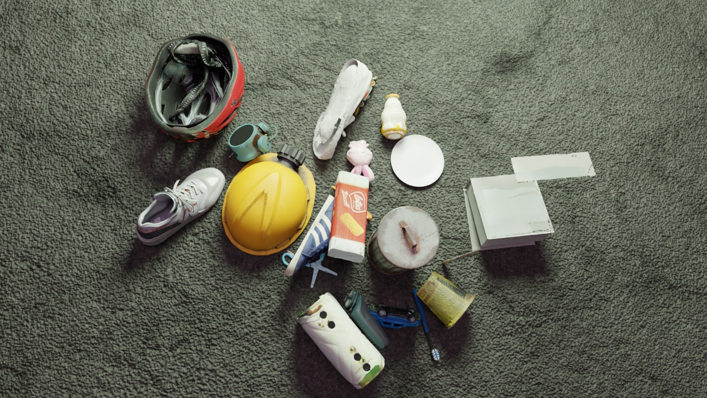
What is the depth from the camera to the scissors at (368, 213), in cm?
120.5
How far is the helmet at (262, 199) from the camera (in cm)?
114.8
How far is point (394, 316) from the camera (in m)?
1.135
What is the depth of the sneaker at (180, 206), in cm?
112.7
